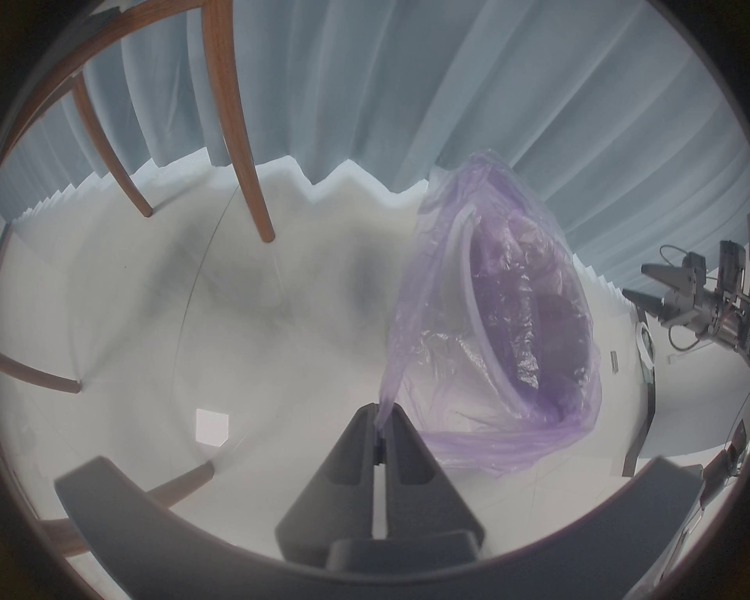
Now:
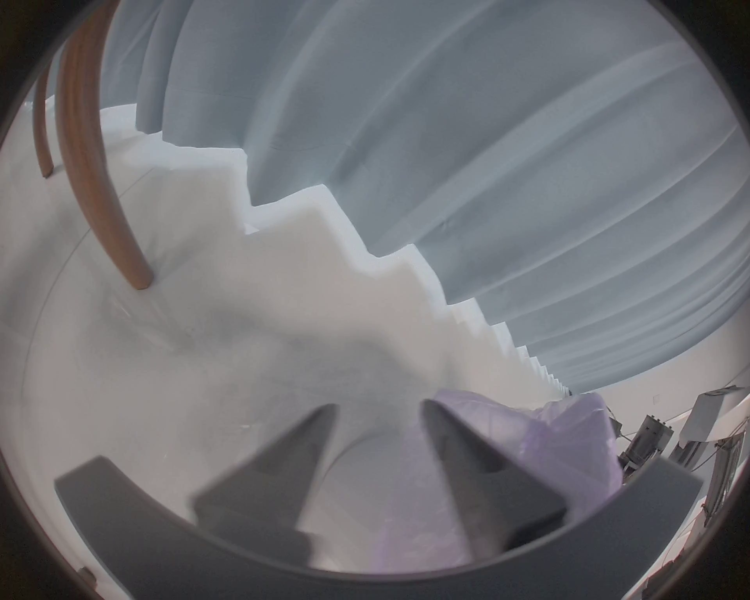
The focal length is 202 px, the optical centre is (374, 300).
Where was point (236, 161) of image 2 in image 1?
[289, 164]
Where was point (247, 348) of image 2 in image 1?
[334, 256]
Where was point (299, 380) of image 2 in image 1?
[367, 268]
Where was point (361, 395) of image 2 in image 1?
[406, 275]
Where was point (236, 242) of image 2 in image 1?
[311, 208]
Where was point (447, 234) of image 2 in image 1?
[443, 163]
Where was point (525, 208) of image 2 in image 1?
[487, 126]
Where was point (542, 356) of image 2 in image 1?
[583, 258]
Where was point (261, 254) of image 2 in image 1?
[327, 210]
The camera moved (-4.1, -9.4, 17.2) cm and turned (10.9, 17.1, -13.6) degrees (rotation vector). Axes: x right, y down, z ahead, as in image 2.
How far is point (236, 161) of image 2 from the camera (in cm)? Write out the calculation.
Same point in image 1: (289, 164)
Lens distortion: too large to triangulate
Depth by eye ≈ 25.2 cm
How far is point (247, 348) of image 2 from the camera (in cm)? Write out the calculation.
Same point in image 1: (334, 256)
Lens distortion: too large to triangulate
Depth by eye ≈ 19.0 cm
